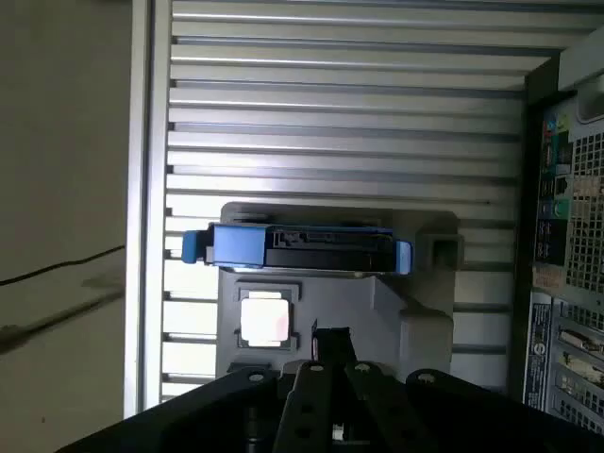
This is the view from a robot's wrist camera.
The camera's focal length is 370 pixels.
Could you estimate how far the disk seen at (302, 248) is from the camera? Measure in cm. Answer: 19.1cm
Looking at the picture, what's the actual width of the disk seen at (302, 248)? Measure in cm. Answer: 2.2cm
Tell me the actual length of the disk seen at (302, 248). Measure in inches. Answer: 4.4in
